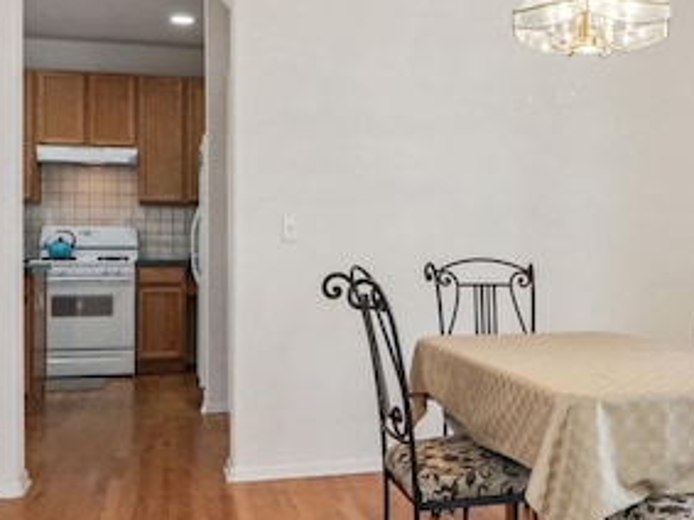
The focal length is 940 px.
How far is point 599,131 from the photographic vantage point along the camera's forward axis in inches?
183

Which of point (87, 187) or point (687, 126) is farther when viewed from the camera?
point (87, 187)

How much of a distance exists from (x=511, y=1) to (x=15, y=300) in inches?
104

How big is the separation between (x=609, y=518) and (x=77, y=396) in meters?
5.32

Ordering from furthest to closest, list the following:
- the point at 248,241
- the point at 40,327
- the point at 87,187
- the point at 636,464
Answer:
the point at 87,187
the point at 40,327
the point at 248,241
the point at 636,464

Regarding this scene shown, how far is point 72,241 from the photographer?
7.85 meters

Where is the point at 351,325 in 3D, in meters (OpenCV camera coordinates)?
(0.03, 0.30, 4.39)

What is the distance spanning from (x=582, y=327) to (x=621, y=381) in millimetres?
2589

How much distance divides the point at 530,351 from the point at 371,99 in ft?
6.67

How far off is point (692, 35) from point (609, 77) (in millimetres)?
550

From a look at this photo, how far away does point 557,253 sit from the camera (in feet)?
15.1

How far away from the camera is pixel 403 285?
4.44m

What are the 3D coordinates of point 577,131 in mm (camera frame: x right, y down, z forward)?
(1161, -648, 4615)

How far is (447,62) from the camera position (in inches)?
177

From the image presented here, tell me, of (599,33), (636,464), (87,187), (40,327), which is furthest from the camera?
(87,187)

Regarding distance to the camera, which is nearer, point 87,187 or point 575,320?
point 575,320

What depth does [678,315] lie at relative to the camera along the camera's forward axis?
15.5 feet

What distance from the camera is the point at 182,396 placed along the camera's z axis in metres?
6.72

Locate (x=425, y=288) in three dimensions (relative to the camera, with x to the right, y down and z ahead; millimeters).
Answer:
(381, 135, 4465)

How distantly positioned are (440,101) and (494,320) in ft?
3.70

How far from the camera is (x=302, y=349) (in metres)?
4.36

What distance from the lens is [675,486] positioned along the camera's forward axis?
1.94 meters

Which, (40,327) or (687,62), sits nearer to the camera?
(687,62)
